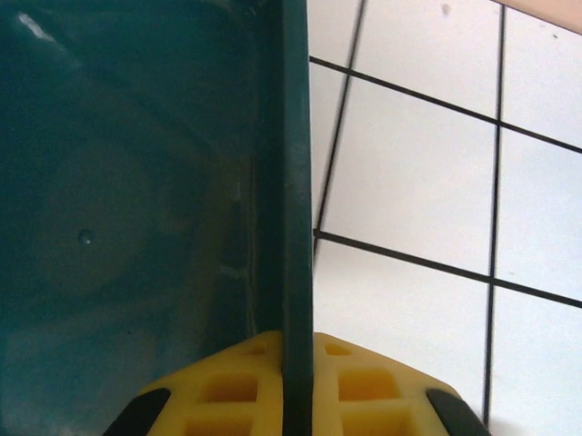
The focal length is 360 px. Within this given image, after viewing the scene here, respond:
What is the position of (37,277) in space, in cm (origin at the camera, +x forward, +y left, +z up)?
(14.2, 10.0, -2.3)

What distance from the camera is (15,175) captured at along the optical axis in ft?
0.491

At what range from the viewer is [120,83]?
0.551 ft

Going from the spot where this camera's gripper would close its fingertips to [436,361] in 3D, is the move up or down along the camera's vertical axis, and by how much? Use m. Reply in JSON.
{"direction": "down", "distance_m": 0.035}

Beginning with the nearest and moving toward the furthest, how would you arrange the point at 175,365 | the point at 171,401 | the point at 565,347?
the point at 171,401
the point at 175,365
the point at 565,347

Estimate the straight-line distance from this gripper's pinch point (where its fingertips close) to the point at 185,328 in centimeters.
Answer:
6.8

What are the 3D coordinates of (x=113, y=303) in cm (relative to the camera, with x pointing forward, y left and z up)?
(14.4, 7.1, -3.4)

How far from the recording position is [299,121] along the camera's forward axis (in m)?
0.077

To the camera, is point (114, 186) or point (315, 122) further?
point (315, 122)

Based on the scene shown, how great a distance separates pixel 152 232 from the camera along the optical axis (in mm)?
152

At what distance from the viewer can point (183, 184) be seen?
0.159 m

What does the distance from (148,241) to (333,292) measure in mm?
87

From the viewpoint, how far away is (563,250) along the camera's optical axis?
0.680 feet

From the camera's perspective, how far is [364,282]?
0.583 feet

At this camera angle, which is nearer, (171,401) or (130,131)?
(171,401)

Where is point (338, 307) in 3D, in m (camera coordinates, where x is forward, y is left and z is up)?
(0.172, -0.024, -0.042)

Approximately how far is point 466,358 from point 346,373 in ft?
0.454

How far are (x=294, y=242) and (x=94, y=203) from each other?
4.56 inches

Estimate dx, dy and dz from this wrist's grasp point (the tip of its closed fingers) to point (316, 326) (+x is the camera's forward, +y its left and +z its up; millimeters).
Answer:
(74, -11, -15)

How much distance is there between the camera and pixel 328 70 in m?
0.206

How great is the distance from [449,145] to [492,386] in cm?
13.1

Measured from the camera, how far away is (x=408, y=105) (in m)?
0.211

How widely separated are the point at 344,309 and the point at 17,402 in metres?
0.135

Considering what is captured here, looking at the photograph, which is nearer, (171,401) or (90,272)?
(171,401)

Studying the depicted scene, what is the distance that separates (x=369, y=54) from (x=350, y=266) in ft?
0.424

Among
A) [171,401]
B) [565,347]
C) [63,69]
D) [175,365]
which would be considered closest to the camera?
[171,401]

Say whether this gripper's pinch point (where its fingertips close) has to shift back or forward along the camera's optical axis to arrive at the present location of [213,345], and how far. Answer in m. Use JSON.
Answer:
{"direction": "forward", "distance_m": 0.051}
